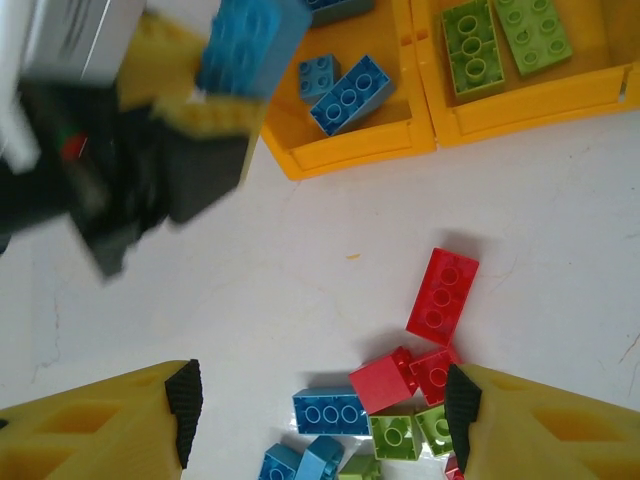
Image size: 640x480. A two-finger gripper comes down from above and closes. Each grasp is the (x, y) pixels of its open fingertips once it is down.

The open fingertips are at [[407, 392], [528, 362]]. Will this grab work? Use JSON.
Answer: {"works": false, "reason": "finger_hits_object"}

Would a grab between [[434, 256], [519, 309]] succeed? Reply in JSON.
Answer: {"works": false, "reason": "off_balance"}

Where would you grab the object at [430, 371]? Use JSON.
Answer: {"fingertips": [[395, 313], [470, 367]]}

